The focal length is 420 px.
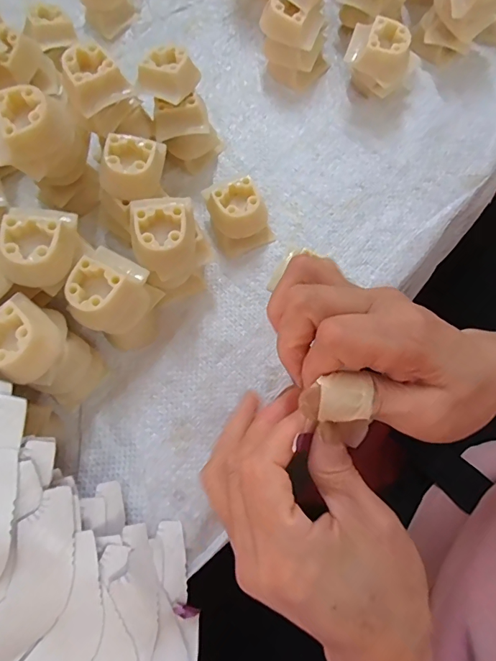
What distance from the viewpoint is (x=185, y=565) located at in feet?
0.83

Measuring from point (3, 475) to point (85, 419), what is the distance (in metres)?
0.07

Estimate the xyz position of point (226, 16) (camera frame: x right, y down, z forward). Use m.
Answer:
(-0.019, -0.278, 0.370)

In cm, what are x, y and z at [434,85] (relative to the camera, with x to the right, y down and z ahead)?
(15.1, -19.9, 33.7)

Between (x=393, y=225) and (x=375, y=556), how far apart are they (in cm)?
22.9

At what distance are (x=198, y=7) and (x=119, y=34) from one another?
0.242 feet

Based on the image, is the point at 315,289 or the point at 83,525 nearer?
the point at 315,289

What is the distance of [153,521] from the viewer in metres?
0.26

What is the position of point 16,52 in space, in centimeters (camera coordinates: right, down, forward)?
(-16.1, -19.4, 29.1)

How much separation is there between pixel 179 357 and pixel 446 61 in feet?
1.06

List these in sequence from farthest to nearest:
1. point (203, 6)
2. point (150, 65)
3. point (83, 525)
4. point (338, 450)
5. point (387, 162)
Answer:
point (203, 6), point (387, 162), point (150, 65), point (83, 525), point (338, 450)

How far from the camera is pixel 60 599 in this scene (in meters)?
0.23

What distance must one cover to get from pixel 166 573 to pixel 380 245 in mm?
260

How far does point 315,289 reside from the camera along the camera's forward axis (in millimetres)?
179

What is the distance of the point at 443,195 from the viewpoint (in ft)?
1.03

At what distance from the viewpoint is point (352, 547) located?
6.54 inches

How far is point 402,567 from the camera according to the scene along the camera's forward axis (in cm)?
16.8

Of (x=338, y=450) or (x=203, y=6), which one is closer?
(x=338, y=450)

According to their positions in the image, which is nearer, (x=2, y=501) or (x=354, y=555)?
(x=354, y=555)

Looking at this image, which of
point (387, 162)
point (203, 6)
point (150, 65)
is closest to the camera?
point (150, 65)

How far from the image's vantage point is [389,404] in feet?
0.57

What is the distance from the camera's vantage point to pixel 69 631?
227mm

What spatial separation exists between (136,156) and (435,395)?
22.8 centimetres
